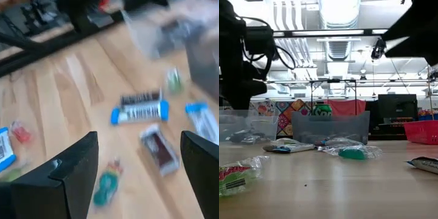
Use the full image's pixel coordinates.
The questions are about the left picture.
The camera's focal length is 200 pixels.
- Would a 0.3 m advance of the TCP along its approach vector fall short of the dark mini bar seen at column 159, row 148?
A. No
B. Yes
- A.
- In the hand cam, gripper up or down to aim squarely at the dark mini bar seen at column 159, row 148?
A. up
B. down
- B.
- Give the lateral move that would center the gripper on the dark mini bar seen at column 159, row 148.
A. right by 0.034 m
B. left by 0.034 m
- A.
